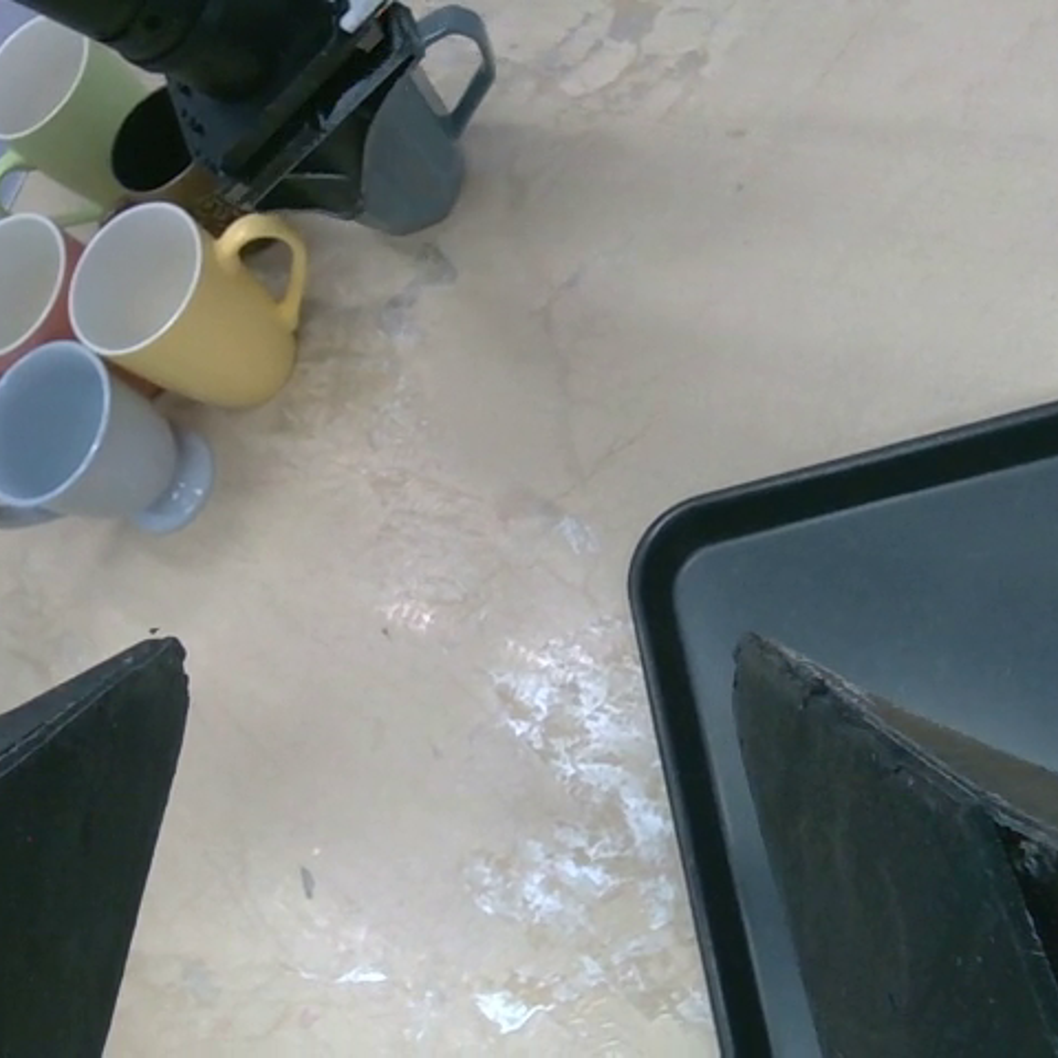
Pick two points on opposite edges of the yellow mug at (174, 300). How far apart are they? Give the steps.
Physical size ≈ 11.3 cm
Edges: (74, 286), (298, 318)
Size in the image = √((298 - 74)² + (318 - 286)²) = 226 px
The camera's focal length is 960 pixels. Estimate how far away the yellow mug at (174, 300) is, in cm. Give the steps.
Depth = focal length · physical size / size in the image = 960 · 11.3 / 226 = 48.0 cm
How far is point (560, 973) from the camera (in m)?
0.403
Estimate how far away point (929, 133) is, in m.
0.431
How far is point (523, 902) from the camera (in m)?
0.416
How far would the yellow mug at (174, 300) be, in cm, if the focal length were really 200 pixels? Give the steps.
Depth = focal length · physical size / size in the image = 200 · 11.3 / 226 = 10.0 cm
